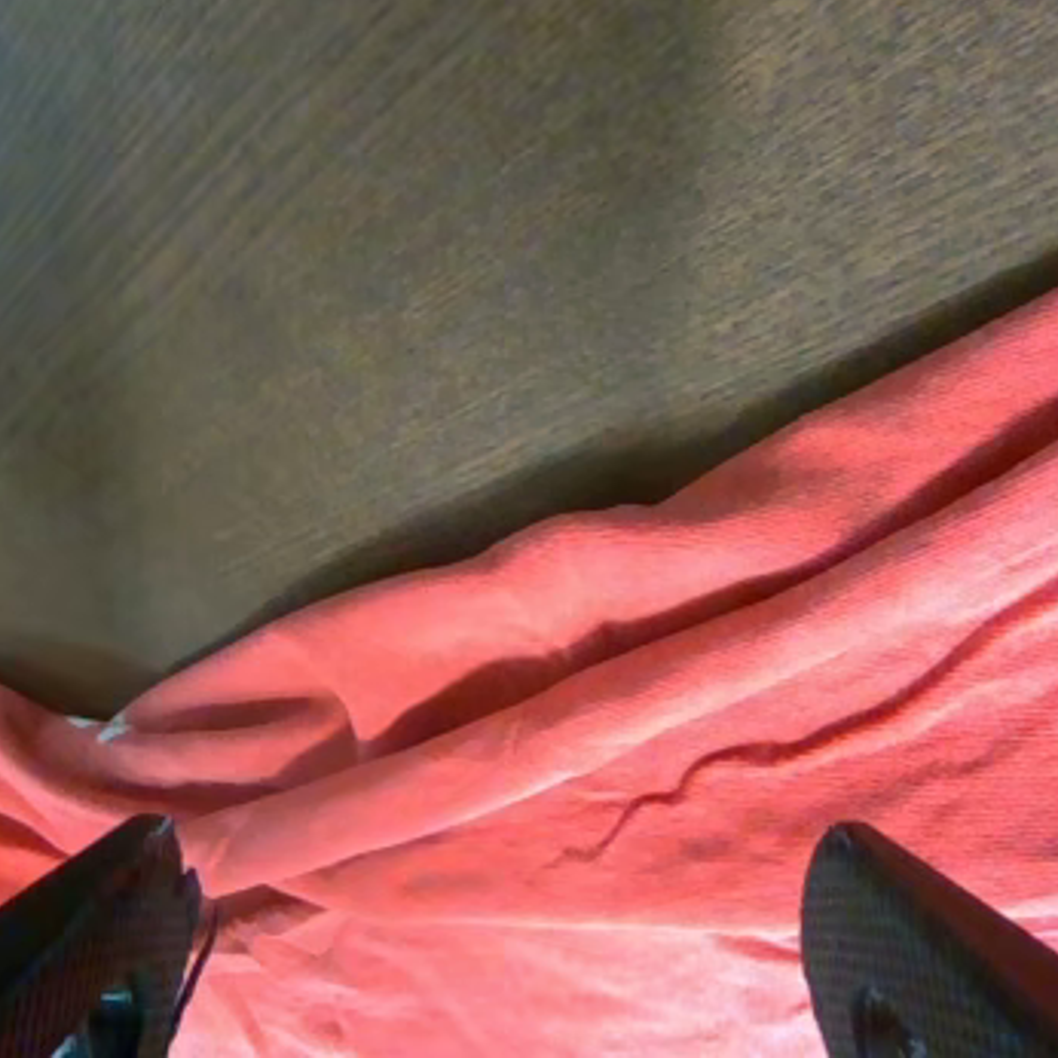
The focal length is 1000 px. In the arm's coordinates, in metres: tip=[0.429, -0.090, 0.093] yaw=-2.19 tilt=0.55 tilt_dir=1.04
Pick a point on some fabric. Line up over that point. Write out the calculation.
Fabric: pixel (1050, 619)
Going straight down, the gripper lands at: (779, 513)
Offset right in the picture ≈ 0.041 m
Offset up in the picture ≈ -0.010 m
Picture right, in the arm's axes = (cos(yaw), sin(yaw)) = (cos(-2.19), sin(-2.19)) = (-0.580, -0.814)
Picture up, in the arm's axes = (-sin(yaw), cos(yaw)) = (0.814, -0.580)
Move = offset right × picture right + offset up × picture up = 0.041 × (-0.580, -0.814) + (-0.010) × (0.814, -0.580) = (-0.032, -0.028) m
Target = tip + move = (0.429, -0.090) + (-0.032, -0.028) = (0.397, -0.118) m
Length of the move = √((-0.032)² + (-0.028)²) = 0.043 m
Lined up before moving (within 0.02 m)? 0.043 ≥ 0.02, so no
